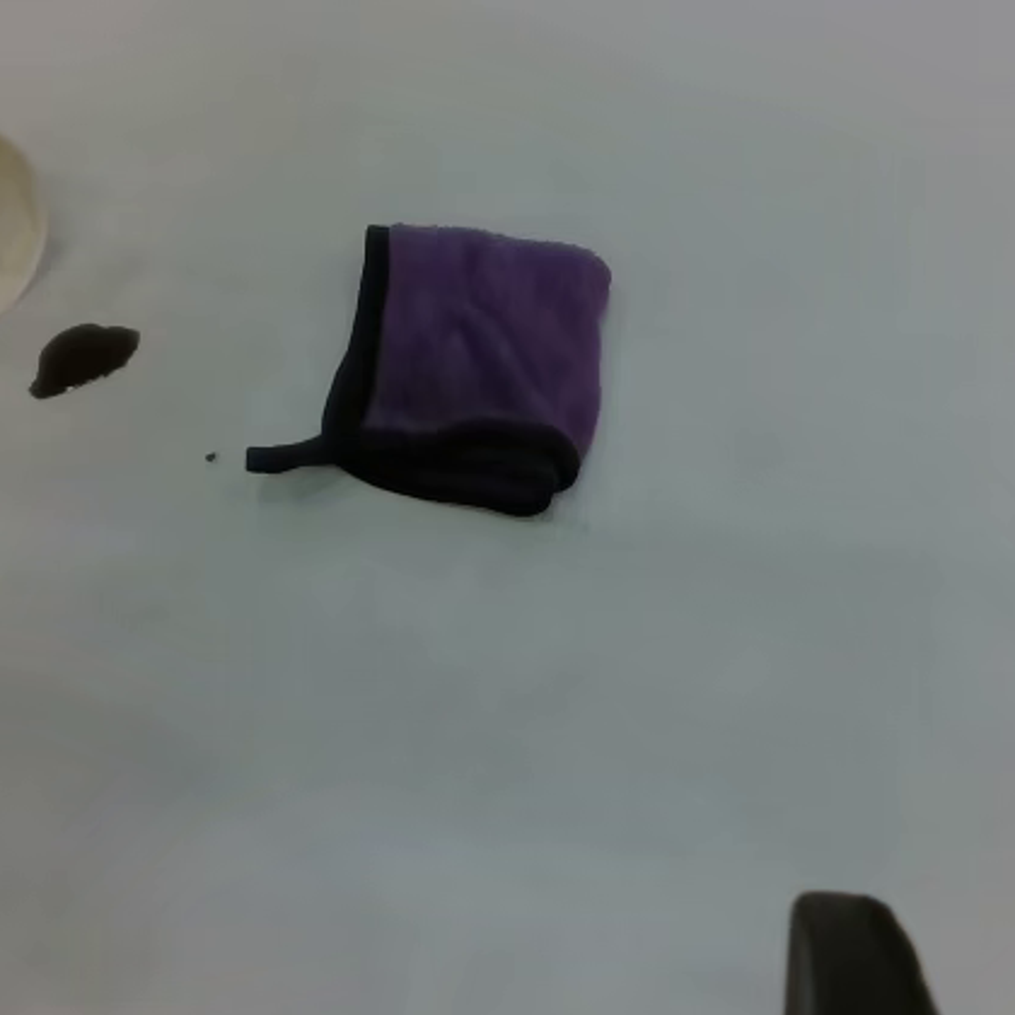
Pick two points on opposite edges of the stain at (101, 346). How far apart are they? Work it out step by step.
Actual span ~ 4.3 cm
Opposite edges: (37, 372), (136, 333)
Span in pixels = sqrt((136 - 37)**2 + (372 - 333)**2) = 106 px
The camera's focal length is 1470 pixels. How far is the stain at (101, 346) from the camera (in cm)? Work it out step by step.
Depth = focal length * actual span / span in pixels = 1470 * 4.3 / 106 = 59.6 cm
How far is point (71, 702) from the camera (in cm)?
53.0
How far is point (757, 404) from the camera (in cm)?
59.0
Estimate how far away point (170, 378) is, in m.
0.605
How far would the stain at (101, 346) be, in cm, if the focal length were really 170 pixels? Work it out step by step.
Depth = focal length * actual span / span in pixels = 170 * 4.3 / 106 = 6.9 cm
